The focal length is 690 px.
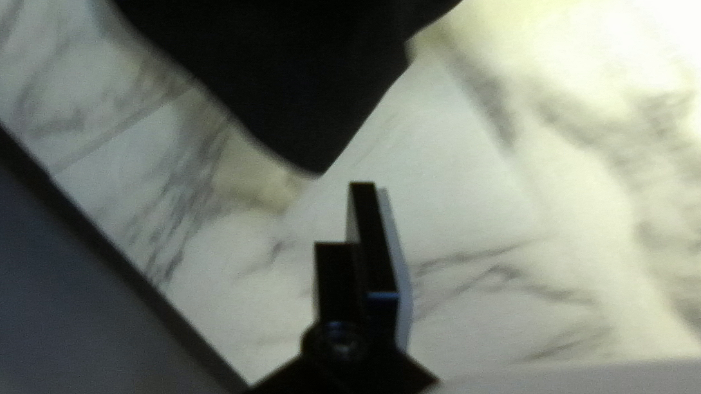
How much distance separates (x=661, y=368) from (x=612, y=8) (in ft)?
0.520

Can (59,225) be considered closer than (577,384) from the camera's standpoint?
No

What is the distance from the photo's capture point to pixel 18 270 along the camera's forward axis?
0.257 m

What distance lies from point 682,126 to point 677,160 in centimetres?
1.2

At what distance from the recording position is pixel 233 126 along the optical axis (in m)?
0.251

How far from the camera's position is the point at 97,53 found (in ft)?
0.788

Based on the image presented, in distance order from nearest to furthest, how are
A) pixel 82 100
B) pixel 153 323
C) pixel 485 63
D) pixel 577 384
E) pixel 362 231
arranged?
pixel 577 384 → pixel 362 231 → pixel 485 63 → pixel 82 100 → pixel 153 323

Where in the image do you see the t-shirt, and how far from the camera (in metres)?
(288, 47), 0.213 metres

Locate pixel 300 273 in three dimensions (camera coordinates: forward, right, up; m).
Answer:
(0.283, -0.020, -0.031)

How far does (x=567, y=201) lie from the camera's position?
0.254 meters

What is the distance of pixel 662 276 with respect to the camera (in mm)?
266

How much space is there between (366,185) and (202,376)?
20.7cm

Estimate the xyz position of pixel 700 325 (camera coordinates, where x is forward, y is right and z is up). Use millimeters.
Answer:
(277, 131, -49)

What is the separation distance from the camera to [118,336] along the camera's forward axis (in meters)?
0.287

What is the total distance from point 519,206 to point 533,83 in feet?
0.152

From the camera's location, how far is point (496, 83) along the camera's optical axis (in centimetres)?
23.3

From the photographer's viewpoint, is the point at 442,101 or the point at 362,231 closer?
the point at 362,231

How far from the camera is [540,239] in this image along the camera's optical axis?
0.263 meters
